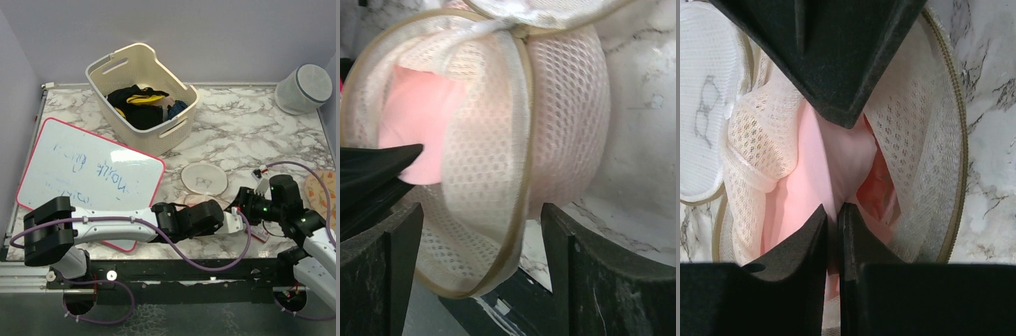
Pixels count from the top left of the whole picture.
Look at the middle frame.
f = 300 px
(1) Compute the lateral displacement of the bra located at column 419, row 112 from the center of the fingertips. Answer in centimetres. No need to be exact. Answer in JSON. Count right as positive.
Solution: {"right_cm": -4}
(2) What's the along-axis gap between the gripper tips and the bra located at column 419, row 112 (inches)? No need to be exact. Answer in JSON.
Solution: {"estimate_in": 3}
